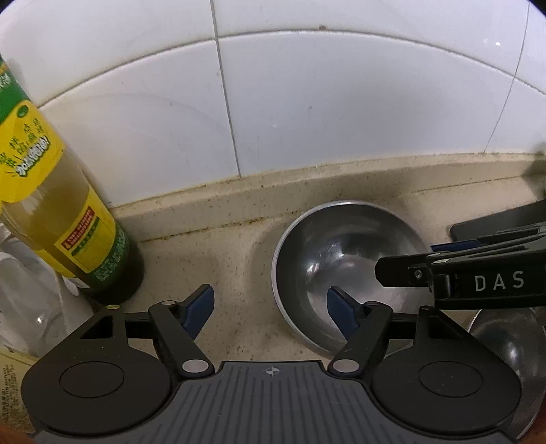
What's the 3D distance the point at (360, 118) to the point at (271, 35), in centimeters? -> Around 10.3cm.
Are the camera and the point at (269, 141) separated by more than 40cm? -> No.
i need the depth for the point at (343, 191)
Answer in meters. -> Around 0.239m.
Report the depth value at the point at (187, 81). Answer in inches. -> Around 5.6in.
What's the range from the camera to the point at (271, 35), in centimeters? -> Around 12.8cm.
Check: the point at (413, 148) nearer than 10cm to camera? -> No.
